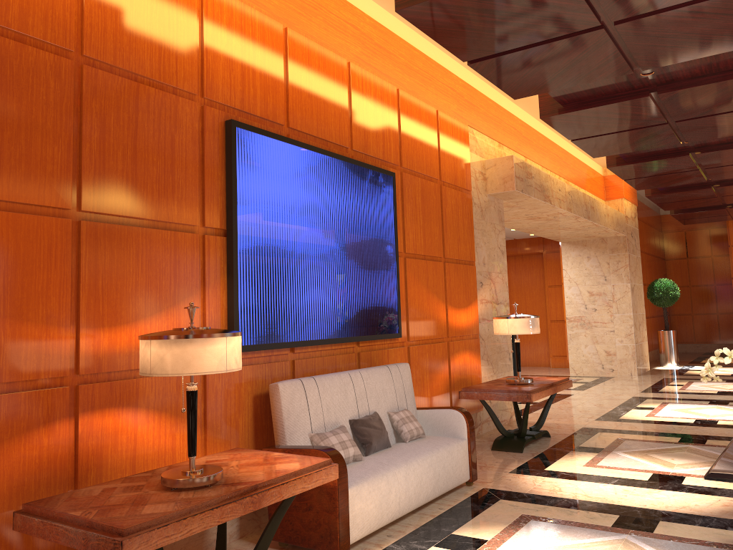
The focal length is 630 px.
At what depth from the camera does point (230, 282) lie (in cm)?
388

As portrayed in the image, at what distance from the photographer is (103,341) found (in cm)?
317

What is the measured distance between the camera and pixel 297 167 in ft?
14.8

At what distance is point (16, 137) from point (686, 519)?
4.33 metres

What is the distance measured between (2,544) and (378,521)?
77.0 inches

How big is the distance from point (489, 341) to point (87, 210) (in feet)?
17.0

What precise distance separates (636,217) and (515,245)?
9.14ft

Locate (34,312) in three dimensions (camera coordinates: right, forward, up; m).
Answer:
(-1.51, 2.89, -0.29)

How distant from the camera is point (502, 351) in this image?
7.61 metres

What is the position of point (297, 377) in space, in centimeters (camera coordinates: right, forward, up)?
(-48, 438, -88)

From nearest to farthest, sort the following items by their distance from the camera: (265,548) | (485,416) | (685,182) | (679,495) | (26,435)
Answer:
1. (26,435)
2. (265,548)
3. (679,495)
4. (485,416)
5. (685,182)

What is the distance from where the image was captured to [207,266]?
3.78 meters

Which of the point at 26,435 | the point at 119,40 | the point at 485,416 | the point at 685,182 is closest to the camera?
the point at 26,435

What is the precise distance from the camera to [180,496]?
8.63ft

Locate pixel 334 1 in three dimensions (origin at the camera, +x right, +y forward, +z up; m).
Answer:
(-0.26, 5.22, 2.04)

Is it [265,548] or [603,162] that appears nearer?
[265,548]

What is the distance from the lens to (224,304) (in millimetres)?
3870

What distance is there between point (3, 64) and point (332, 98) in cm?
258

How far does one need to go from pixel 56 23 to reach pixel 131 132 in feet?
2.04

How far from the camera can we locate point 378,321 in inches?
205

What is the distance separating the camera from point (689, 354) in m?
17.4

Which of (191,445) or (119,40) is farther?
(119,40)

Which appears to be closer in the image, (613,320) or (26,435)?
(26,435)
